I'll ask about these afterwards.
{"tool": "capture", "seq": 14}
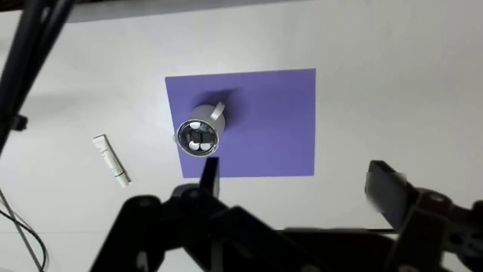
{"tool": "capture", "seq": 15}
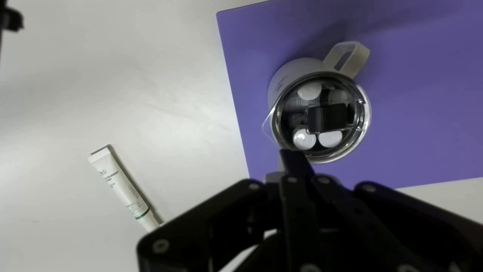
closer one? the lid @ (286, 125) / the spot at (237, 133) The lid @ (286, 125)
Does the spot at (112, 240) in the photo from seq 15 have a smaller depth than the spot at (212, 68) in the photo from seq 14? Yes
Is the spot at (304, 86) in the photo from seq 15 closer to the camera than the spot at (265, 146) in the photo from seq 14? Yes
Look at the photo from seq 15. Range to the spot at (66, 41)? 32.0 cm
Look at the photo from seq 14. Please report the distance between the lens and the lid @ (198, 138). 55.3 cm
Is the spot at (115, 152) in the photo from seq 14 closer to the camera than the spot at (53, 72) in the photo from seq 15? No
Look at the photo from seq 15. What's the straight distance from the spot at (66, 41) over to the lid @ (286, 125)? 27.3 cm
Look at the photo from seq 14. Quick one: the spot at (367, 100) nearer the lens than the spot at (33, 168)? Yes
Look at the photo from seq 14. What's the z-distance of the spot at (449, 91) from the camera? 57.1 cm
